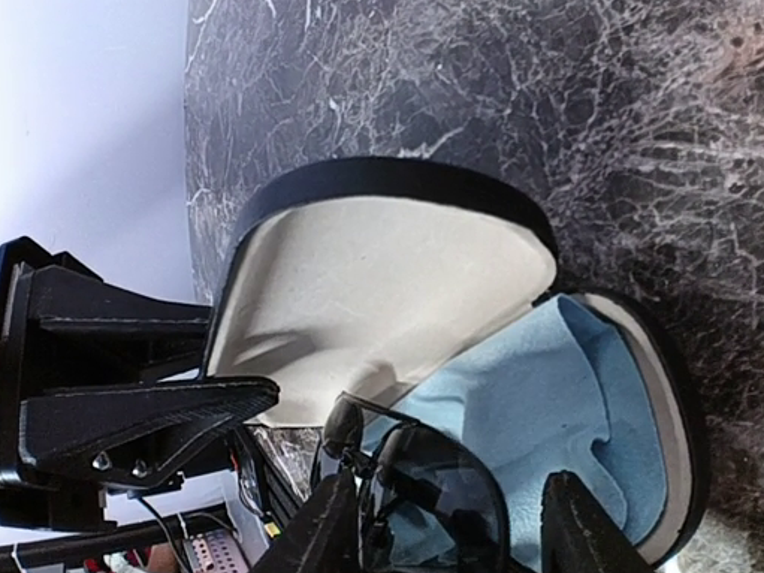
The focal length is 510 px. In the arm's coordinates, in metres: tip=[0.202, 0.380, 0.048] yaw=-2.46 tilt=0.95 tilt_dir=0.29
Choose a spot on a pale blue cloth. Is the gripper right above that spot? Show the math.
Pale blue cloth: pixel (543, 400)
Spot straight below the gripper: (449, 497)
Gap right in the image ~ 0.005 m
Gap up in the image ~ 0.018 m
Image right, in the arm's axes = (cos(yaw), sin(yaw)) = (cos(-2.46), sin(-2.46)) = (-0.777, -0.630)
Image up, in the arm's axes = (-sin(yaw), cos(yaw)) = (0.630, -0.777)
Move = gap right * image right + gap up * image up = 0.005 * (-0.777, -0.630) + 0.018 * (0.630, -0.777) = (0.007, -0.017) m
New position = tip + move = (0.202, 0.380) + (0.007, -0.017) = (0.209, 0.363) m
Length of the move = sqrt(0.007**2 + (-0.017)**2) = 0.018 m
Lined up (within 0.02 m)? 0.018 < 0.02, so yes
